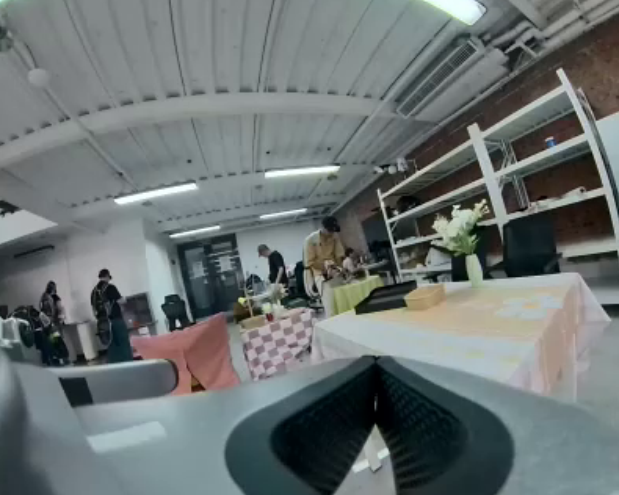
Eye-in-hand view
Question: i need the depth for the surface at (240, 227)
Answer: 6.19 meters

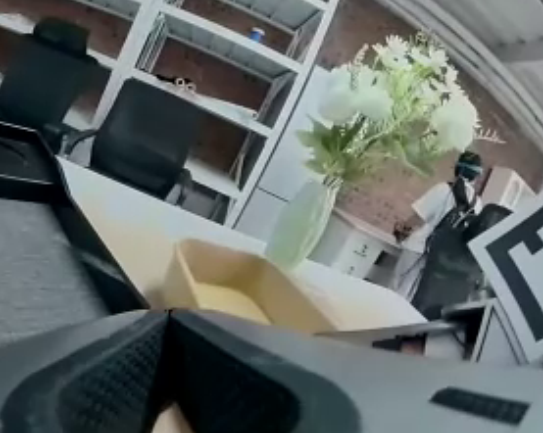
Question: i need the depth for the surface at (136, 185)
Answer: 1.37 meters

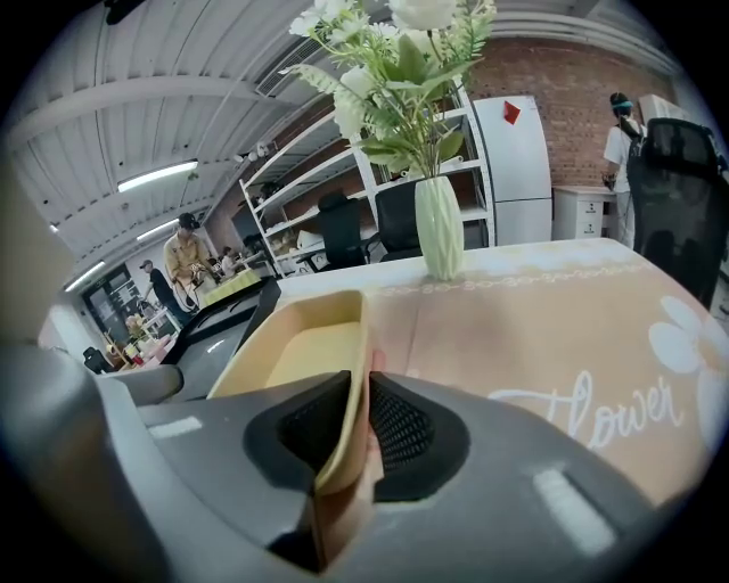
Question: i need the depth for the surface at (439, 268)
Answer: 0.20 meters

